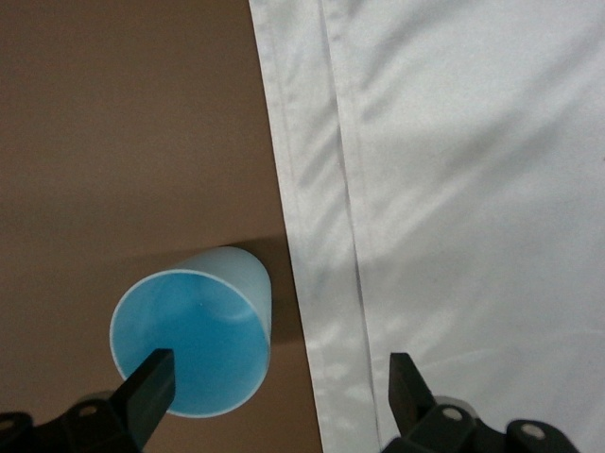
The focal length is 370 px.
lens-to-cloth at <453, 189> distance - 0.23 m
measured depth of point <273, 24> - 0.21 m
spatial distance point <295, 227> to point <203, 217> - 0.06 m
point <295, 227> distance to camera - 0.24 m
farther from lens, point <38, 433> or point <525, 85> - point <525, 85>
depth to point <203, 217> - 0.24 m
